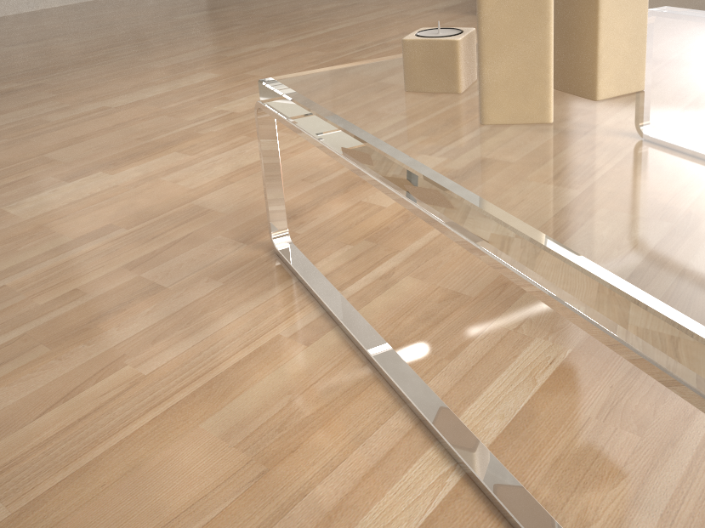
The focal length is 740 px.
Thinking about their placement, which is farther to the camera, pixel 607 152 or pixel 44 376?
pixel 44 376

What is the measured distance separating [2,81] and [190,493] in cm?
196

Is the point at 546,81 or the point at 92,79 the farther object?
the point at 92,79

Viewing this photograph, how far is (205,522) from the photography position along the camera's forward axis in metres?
0.64

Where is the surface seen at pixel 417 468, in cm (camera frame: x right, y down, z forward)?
(5, 17, 67)

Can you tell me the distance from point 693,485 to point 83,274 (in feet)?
2.52

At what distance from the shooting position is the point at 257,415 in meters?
0.75

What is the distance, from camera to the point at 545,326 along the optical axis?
840 mm

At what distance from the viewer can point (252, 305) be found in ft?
3.04

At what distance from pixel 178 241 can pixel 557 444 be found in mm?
631

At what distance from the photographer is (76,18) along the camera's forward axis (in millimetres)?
3391

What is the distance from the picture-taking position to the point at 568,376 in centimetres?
76

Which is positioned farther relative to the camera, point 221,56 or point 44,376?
point 221,56

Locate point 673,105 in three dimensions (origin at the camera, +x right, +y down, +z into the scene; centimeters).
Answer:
(30, -15, 69)

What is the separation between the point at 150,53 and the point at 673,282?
2.30 m

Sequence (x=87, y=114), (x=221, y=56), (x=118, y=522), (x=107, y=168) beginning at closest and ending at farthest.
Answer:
(x=118, y=522) → (x=107, y=168) → (x=87, y=114) → (x=221, y=56)

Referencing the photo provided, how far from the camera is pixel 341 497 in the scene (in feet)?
2.13

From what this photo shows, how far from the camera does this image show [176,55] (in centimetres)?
237

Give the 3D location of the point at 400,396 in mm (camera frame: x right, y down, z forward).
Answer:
(46, 125, 753)

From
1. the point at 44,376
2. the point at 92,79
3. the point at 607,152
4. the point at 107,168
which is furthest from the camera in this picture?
the point at 92,79

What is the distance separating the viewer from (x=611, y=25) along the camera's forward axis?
2.28 ft

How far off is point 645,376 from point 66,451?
0.55 metres

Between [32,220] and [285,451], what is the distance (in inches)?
28.7
